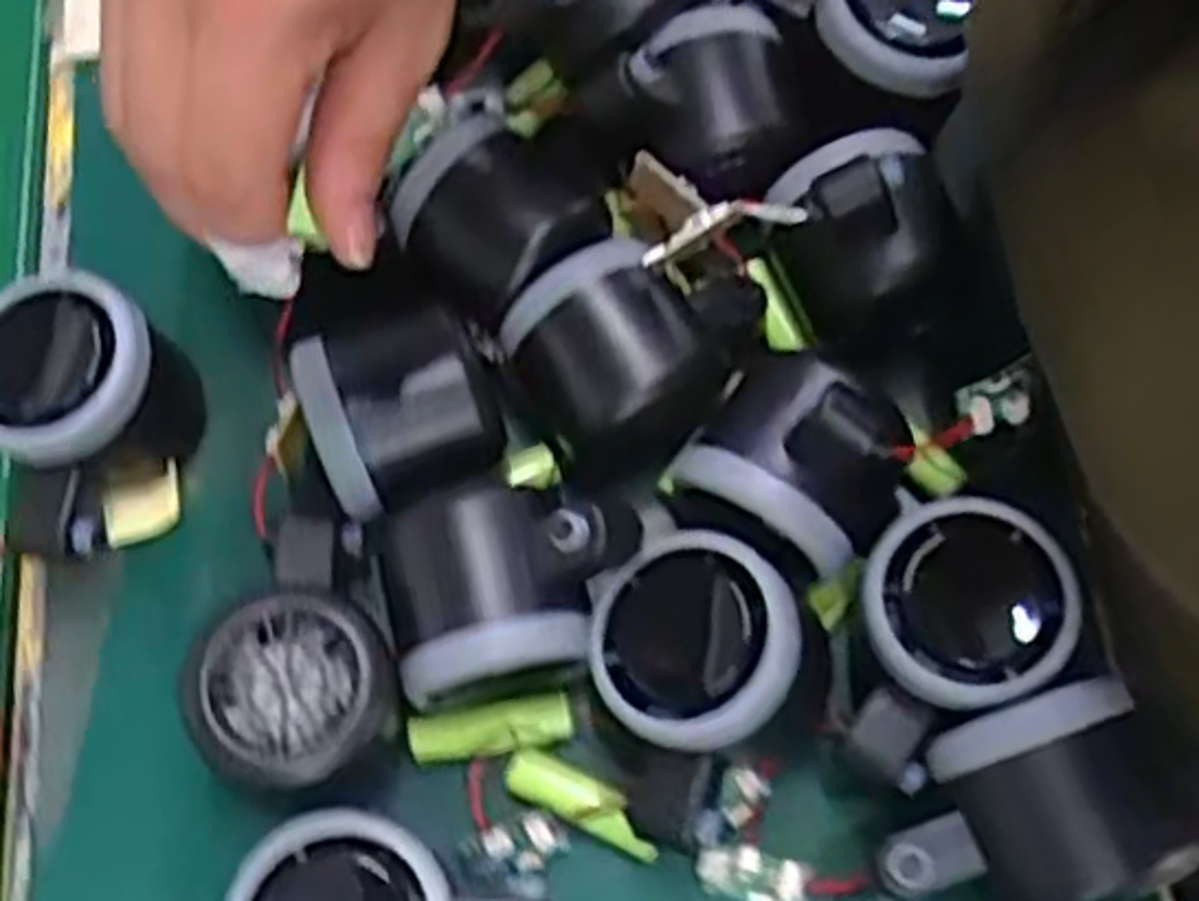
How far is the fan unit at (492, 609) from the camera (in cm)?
37.0
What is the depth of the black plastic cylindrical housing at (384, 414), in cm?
40.6
